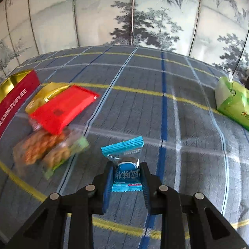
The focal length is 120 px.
Between the small blue snack packet at (x=126, y=172) and the surface at (x=45, y=76), the greater distance from the camera belongs to the surface at (x=45, y=76).
The photo places the surface at (x=158, y=169) at a depth of 13 centimeters.
Ranking the surface at (x=113, y=65) and the surface at (x=195, y=162) by depth, the farther comes out as the surface at (x=113, y=65).
How much farther the surface at (x=192, y=89) is than the surface at (x=47, y=174) from the camera: 12 centimeters.
The z-distance from the camera to the surface at (x=124, y=223) is 9 centimeters.
Measured point to point, the small blue snack packet at (x=126, y=172) and the surface at (x=113, y=65) are 28 centimeters apart.
